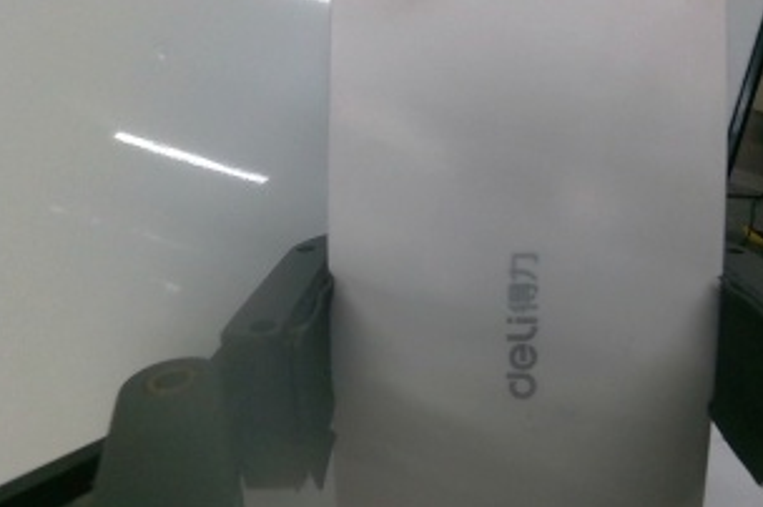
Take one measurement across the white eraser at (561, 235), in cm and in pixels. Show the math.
True size ≈ 6.1 cm
Opposite edges: (330, 235), (721, 235)
Size in the image = 721 - 330 = 391 px
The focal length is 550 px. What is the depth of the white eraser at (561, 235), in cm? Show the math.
Distance = focal length · true size / size in the image = 550 · 6.1 / 391 = 8.6 cm
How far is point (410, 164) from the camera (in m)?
0.085
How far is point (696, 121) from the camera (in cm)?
8.5
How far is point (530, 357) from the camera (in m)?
0.084
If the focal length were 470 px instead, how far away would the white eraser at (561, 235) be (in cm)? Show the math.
Distance = focal length · true size / size in the image = 470 · 6.1 / 391 = 7.3 cm
